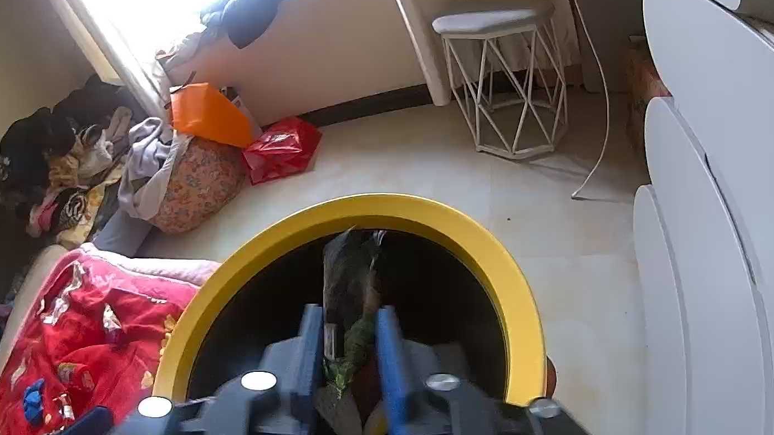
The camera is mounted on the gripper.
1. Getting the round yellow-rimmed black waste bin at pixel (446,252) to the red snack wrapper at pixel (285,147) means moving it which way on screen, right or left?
Left.
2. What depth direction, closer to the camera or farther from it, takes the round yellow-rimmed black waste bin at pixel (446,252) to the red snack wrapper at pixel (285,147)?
Farther.
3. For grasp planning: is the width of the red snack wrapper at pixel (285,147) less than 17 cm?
Nope.
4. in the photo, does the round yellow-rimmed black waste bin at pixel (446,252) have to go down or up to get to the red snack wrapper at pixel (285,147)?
Up.
